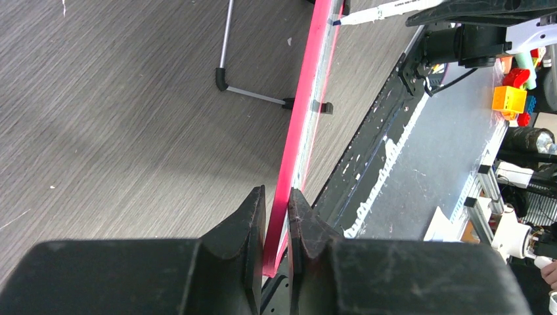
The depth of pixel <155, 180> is 30 centimeters.
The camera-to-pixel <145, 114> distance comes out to 28 centimeters.
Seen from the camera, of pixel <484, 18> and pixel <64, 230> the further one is pixel <64, 230>.
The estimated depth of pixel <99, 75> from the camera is 26 centimeters.
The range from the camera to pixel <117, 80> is 27 centimeters.
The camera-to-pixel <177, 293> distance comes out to 3 centimeters.
